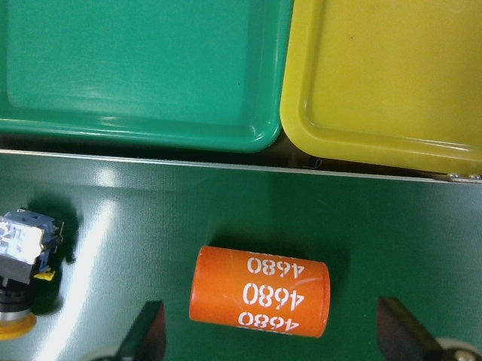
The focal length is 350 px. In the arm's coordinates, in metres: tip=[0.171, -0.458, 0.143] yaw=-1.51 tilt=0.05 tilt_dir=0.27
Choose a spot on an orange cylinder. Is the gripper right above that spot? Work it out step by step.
Orange cylinder: pixel (248, 289)
Where the gripper would land: (263, 272)
Error right in the picture ≈ -0.010 m
Error up in the picture ≈ -0.008 m
Picture right, in the arm's axes = (cos(yaw), sin(yaw)) = (cos(-1.51), sin(-1.51)) = (0.061, -0.998)
Picture up, in the arm's axes = (-sin(yaw), cos(yaw)) = (0.998, 0.061)
Move = error right × picture right + error up × picture up = -0.010 × (0.061, -0.998) + (-0.008) × (0.998, 0.061) = (-0.009, 0.009) m
Target = tip + move = (0.171, -0.458) + (-0.009, 0.009) = (0.162, -0.449) m
Distance to move = √((-0.009)² + 0.009²) = 0.013 m
Lined up (within 0.02 m)? 0.013 < 0.02, so yes
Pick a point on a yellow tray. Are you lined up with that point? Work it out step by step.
Yellow tray: pixel (382, 86)
Where the gripper would land: (263, 272)
Error right in the picture ≈ 0.104 m
Error up in the picture ≈ 0.124 m
Picture right, in the arm's axes = (cos(yaw), sin(yaw)) = (cos(-1.51), sin(-1.51)) = (0.061, -0.998)
Picture up, in the arm's axes = (-sin(yaw), cos(yaw)) = (0.998, 0.061)
Move = error right × picture right + error up × picture up = 0.104 × (0.061, -0.998) + 0.124 × (0.998, 0.061) = (0.130, -0.096) m
Target = tip + move = (0.171, -0.458) + (0.130, -0.096) = (0.301, -0.554) m
Distance to move = √(0.130² + (-0.096)²) = 0.162 m
Lined up (within 0.02 m)? 0.162 ≥ 0.02, so no
